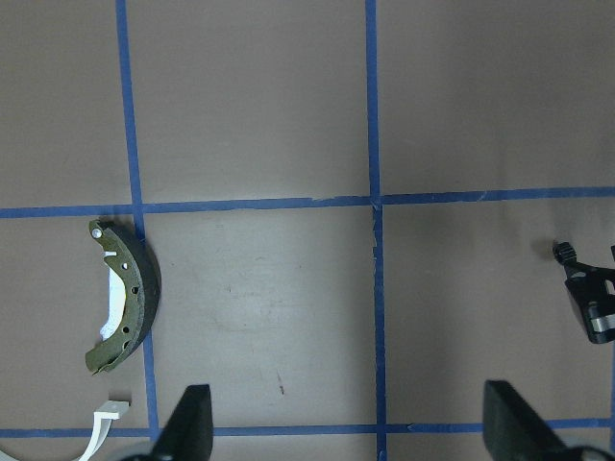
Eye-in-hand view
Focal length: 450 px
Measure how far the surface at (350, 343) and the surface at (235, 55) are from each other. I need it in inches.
Roughly 12.2 inches
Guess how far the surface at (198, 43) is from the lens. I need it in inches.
Roughly 16.8 inches
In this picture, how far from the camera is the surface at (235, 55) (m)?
Roughly 0.428 metres
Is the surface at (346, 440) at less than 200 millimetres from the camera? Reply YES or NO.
NO
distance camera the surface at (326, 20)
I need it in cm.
Roughly 42.1 centimetres
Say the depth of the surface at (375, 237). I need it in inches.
Roughly 17.8 inches
